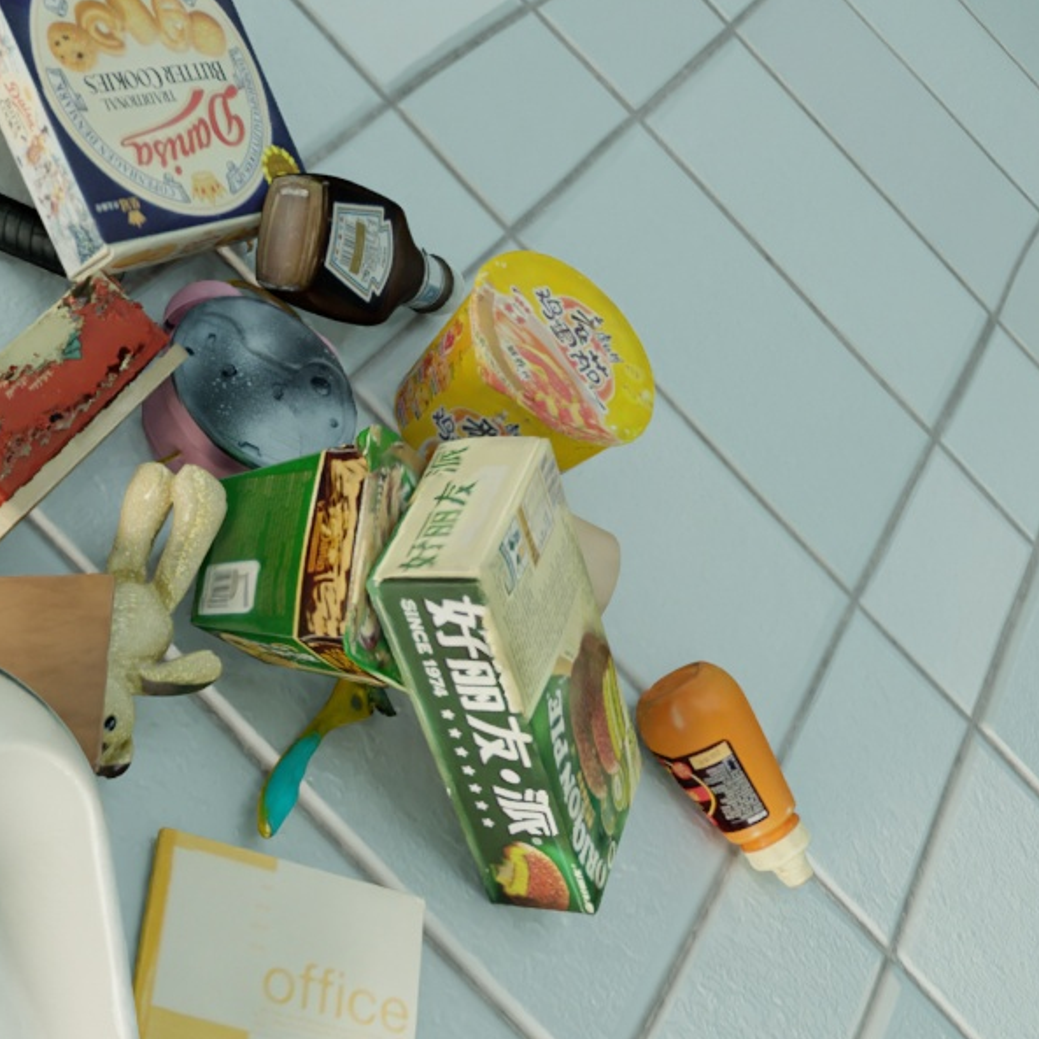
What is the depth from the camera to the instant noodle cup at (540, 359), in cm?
99.6
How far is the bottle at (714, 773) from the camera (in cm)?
98.3
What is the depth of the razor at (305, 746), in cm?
83.5
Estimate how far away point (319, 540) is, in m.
0.762
